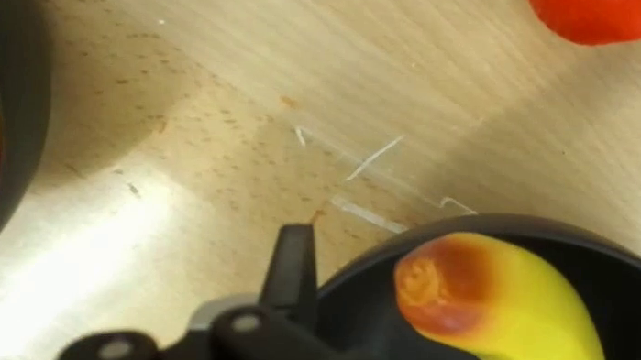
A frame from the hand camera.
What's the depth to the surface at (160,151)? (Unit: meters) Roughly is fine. 0.27 m
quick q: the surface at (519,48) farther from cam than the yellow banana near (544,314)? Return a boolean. true
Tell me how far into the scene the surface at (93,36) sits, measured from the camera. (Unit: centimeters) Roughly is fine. 26 cm
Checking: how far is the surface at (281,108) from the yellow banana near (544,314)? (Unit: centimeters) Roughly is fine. 13 cm
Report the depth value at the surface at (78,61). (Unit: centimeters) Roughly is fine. 26 cm
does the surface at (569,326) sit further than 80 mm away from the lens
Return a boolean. true
